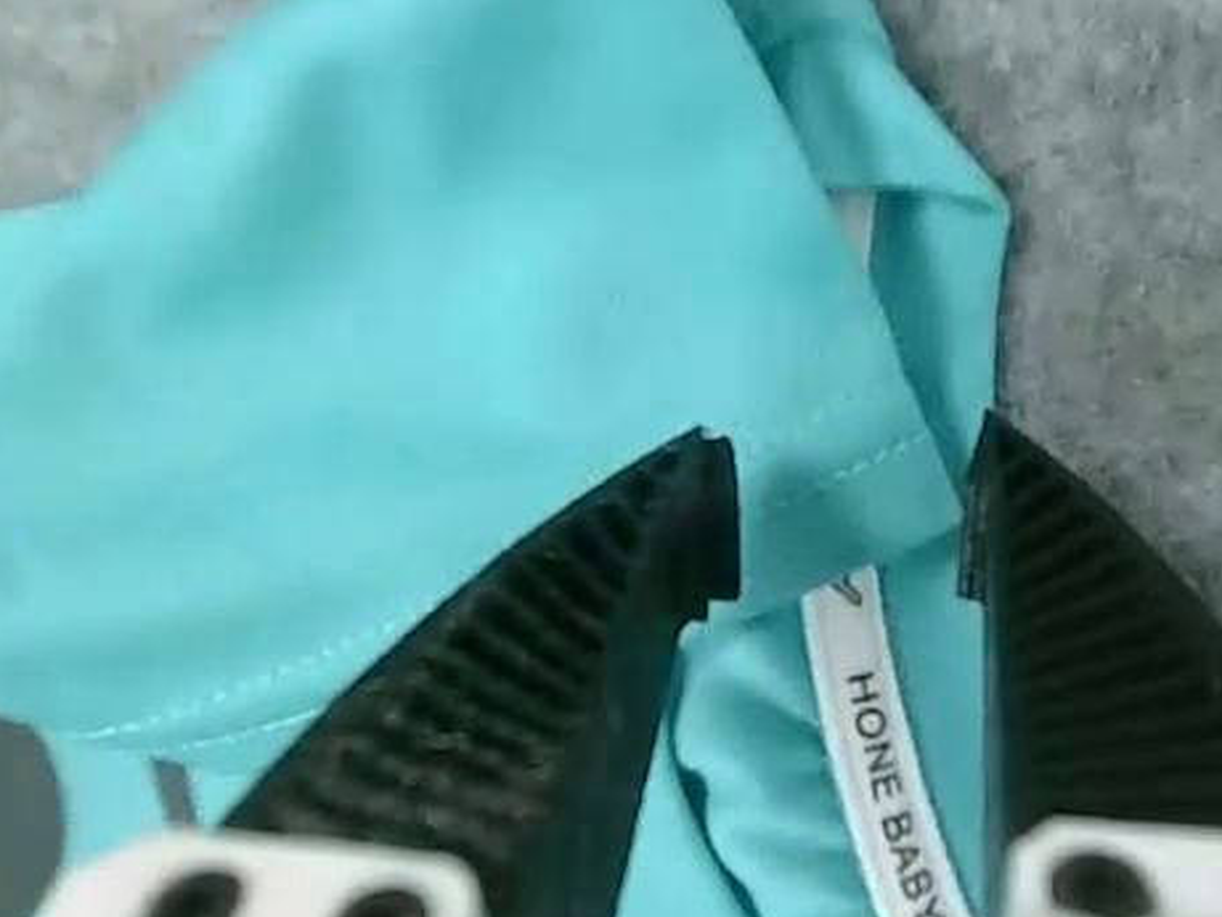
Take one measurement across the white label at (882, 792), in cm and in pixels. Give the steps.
True span ~ 1.0 cm
Edges: (841, 805), (922, 781)
Span in the image = sqrt((922 - 841)**2 + (805 - 781)**2) = 84 px
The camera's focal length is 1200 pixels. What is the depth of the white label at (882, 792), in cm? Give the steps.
Distance = focal length * true span / span in the image = 1200 * 1.0 / 84 = 14.3 cm
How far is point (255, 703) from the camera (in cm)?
15.0
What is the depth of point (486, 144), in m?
0.141
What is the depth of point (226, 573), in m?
0.150
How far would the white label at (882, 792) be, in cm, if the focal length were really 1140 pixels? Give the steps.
Distance = focal length * true span / span in the image = 1140 * 1.0 / 84 = 13.6 cm
